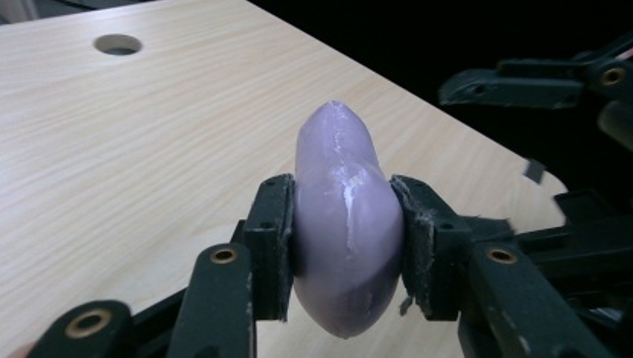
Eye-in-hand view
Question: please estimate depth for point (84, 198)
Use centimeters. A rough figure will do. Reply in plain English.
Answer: Point (84, 198) has a depth from the camera of 25 cm.

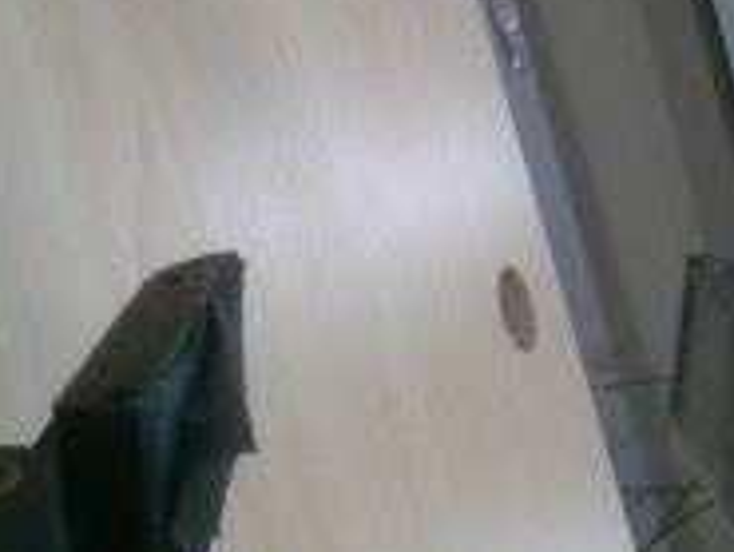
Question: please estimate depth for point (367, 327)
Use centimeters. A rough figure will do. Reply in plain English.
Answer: Point (367, 327) has a depth from the camera of 36 cm.

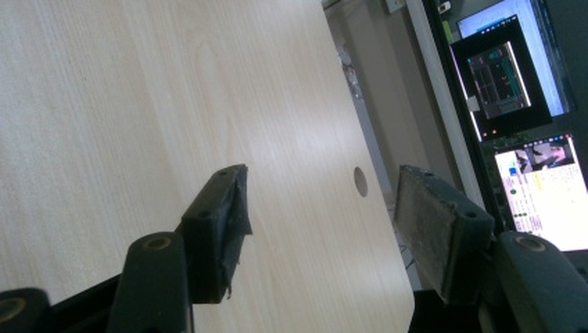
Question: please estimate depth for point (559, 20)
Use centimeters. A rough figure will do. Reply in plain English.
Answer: Point (559, 20) has a depth from the camera of 242 cm.

